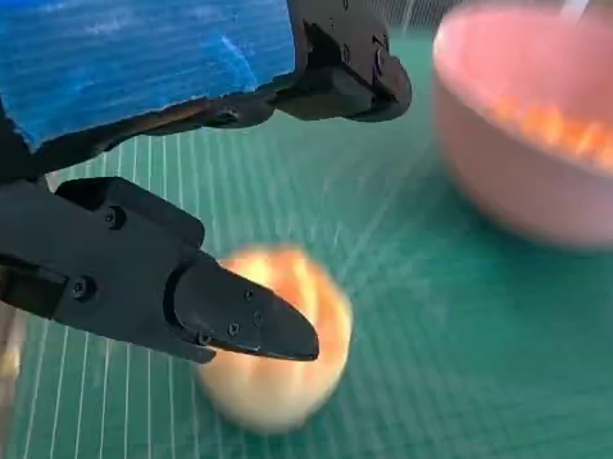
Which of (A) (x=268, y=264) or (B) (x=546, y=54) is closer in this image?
(A) (x=268, y=264)

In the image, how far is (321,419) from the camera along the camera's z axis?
0.231 metres

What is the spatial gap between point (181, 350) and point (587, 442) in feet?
0.751

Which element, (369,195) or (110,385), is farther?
(369,195)

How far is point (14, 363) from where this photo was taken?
22.9 centimetres

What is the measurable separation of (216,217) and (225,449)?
14.2 centimetres

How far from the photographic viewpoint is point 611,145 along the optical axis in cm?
33.8

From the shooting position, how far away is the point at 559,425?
245 mm

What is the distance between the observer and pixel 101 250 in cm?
8.1

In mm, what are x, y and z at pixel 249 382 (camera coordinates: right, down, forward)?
(-22, 58, 192)

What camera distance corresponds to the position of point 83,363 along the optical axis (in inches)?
9.21

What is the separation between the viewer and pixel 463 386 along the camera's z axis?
25.3cm

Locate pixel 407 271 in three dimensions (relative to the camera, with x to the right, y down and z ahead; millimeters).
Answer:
(60, 25, 302)

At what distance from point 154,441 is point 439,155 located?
0.283 metres

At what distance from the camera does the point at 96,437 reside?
212mm

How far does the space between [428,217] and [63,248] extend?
28.8cm

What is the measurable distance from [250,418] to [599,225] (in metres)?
0.196

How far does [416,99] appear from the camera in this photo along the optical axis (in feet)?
1.455

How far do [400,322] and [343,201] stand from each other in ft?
0.317

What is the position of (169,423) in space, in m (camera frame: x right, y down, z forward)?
(-0.060, 0.085, 0.220)

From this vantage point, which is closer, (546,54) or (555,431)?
(555,431)
